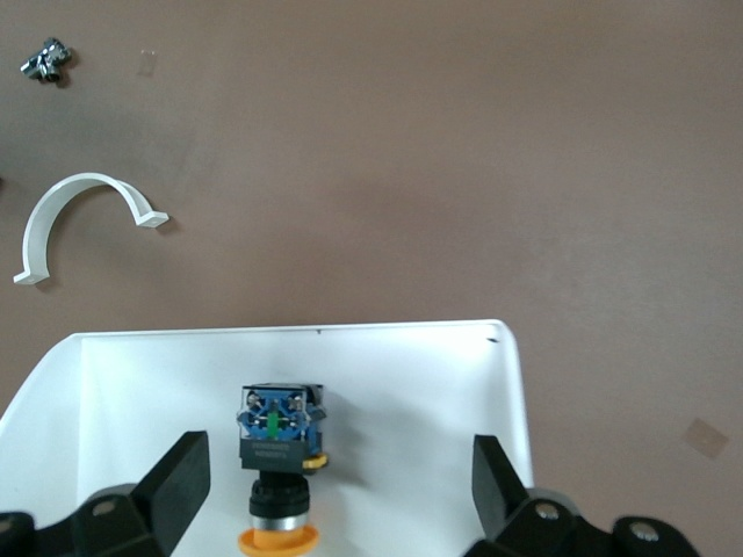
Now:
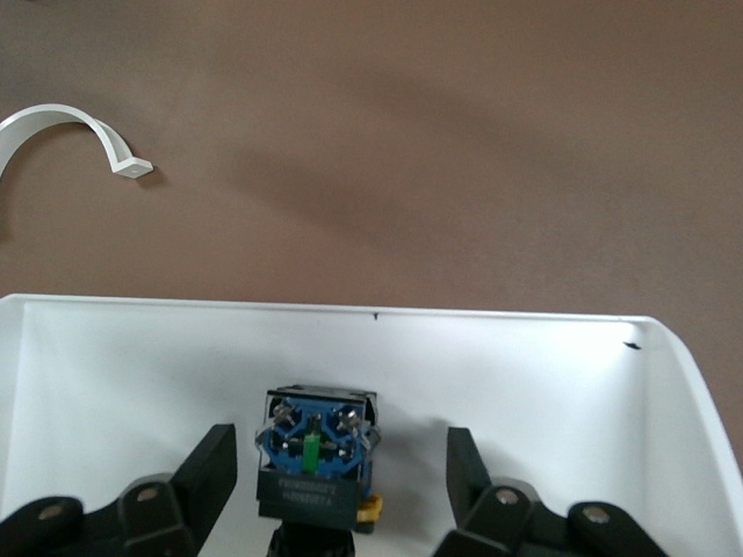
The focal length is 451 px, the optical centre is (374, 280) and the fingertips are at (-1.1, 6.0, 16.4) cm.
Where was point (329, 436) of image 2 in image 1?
[283, 413]
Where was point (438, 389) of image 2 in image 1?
[364, 378]
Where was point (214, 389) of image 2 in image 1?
[213, 389]
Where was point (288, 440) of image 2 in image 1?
[258, 418]
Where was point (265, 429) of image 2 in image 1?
[243, 412]
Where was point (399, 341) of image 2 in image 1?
[336, 348]
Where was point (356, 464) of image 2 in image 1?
[300, 430]
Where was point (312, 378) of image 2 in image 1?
[280, 376]
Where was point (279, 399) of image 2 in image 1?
[251, 391]
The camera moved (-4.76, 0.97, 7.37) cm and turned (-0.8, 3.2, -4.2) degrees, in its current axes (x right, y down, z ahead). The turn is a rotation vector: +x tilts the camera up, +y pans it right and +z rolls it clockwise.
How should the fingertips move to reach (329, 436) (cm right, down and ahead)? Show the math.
In image 1: (283, 413)
Lens distortion: small
Without the rotation = (283, 413) rotated by (0.8, -3.2, 4.2) degrees = (247, 400)
Shift in x = 247 - 329 = -82 px
Pixels from centre = 247 - 374 = -127 px
Depth = (focal length * move right - pixels from centre * move ahead) / shift = (451 * (-4.76) - (-127) * 7.37) / (-82) = (-2146.76 - (-935.99)) / (-82) = -1210.77 / (-82) = 14.8 cm
Right of the camera = (x - centre x) * depth / focal length = (329 - 374) * 14.8 / 451 = -1.5 cm
Down from the camera = (y - centre y) * depth / focal length = (436 - 280) * 14.8 / 451 = 5.1 cm
From the fingertips = (right, down, depth) - fingertips = (-1.5, 5.1, 14.8) - (-1.1, 6.0, 16.4) = (-0.4, -0.9, -1.6) cm
Is that point where the fingertips would close? maybe
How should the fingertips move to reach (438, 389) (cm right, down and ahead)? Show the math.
In image 1: (364, 378)
Lens distortion: small
Without the rotation = (364, 378) rotated by (0.8, -3.2, 4.2) degrees = (332, 370)
Shift in x = 332 - 438 = -106 px
Pixels from centre = 332 - 374 = -42 px
Depth = (focal length * move right - pixels from centre * move ahead) / shift = (451 * (-4.76) - (-42) * 7.37) / (-106) = (-2146.76 - (-309.54)) / (-106) = -1837.22 / (-106) = 17.3 cm
Right of the camera = (x - centre x) * depth / focal length = (438 - 374) * 17.3 / 451 = 2.5 cm
Down from the camera = (y - centre y) * depth / focal length = (389 - 280) * 17.3 / 451 = 4.2 cm
From the fingertips = (right, down, depth) - fingertips = (2.5, 4.2, 17.3) - (-1.1, 6.0, 16.4) = (3.6, -1.8, 0.9) cm
Is that point where the fingertips would close? maybe
